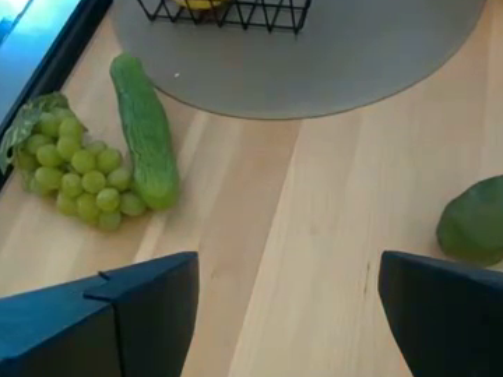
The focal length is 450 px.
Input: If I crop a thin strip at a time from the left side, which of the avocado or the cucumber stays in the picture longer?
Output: the avocado
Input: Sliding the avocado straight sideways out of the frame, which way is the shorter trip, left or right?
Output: right
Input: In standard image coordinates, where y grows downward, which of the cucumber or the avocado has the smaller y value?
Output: the cucumber
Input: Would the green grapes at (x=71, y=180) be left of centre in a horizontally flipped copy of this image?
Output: no
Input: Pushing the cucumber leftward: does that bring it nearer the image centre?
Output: no
